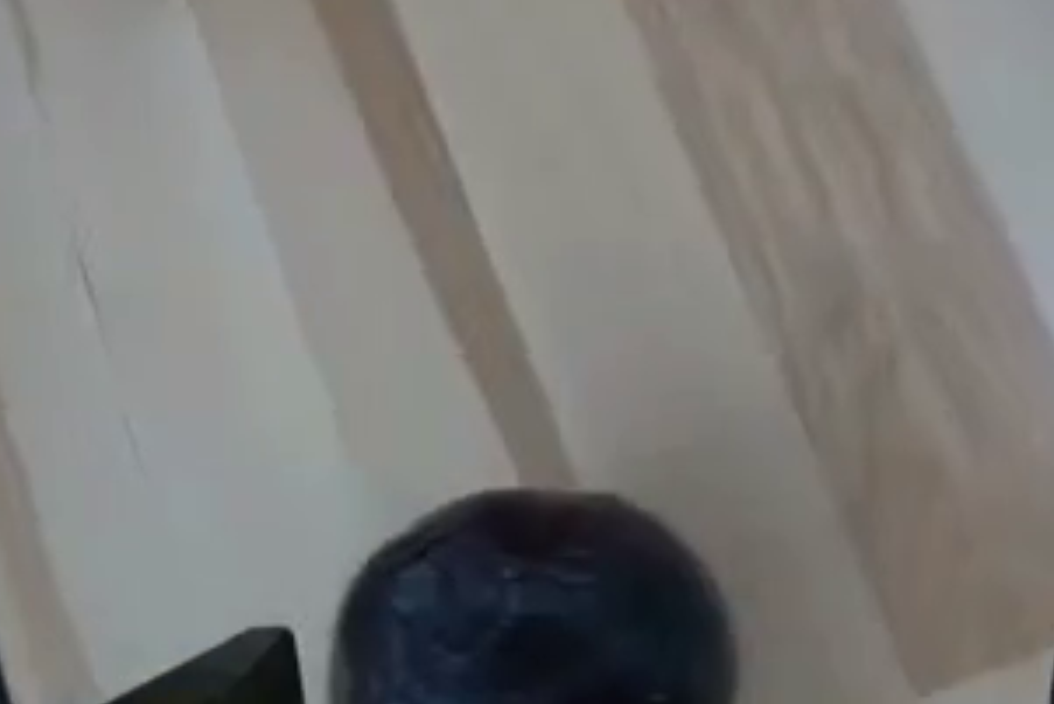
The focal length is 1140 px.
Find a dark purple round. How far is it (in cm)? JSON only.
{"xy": [534, 632], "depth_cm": 16.8}
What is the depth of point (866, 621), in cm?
20.5
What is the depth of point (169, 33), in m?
0.252
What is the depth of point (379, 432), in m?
0.234
